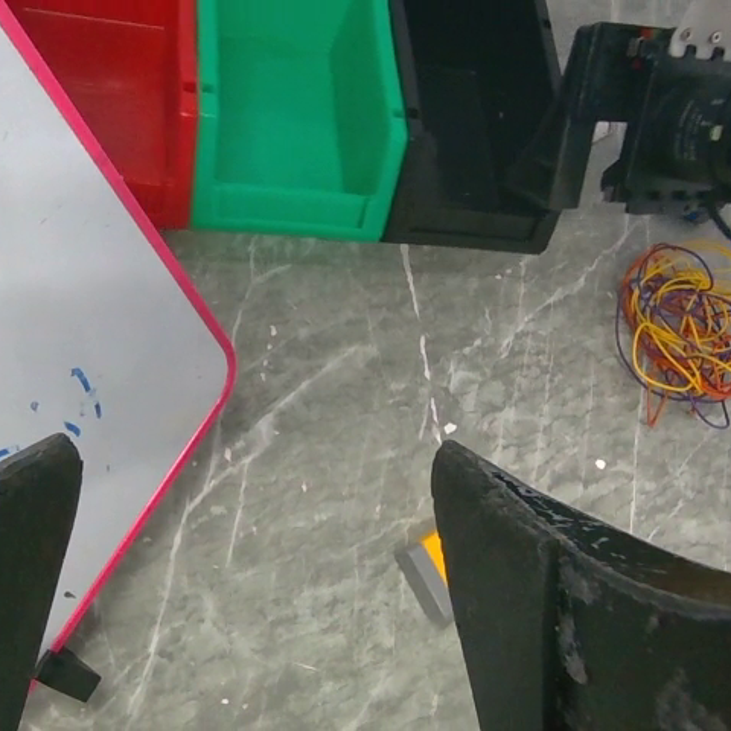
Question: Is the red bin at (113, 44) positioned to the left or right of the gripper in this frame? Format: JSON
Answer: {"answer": "left"}

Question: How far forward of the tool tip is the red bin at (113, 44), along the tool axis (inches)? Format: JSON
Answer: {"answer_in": 14.4}

